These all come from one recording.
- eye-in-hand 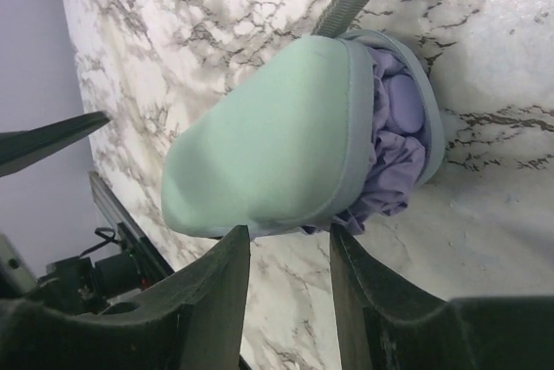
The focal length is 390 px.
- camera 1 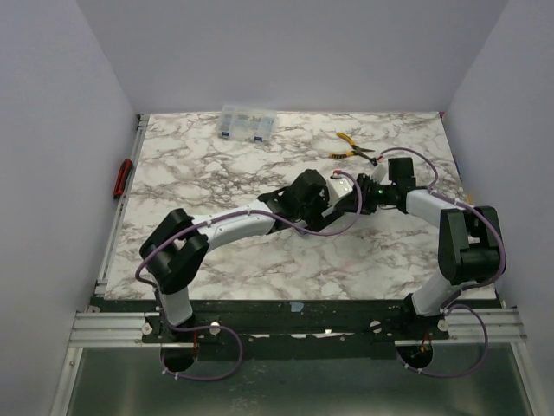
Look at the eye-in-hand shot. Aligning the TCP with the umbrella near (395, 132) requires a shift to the right.
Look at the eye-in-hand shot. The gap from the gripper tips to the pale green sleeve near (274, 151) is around 1.5 inches.
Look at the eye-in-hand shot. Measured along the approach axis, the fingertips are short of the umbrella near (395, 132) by 0.6 inches.
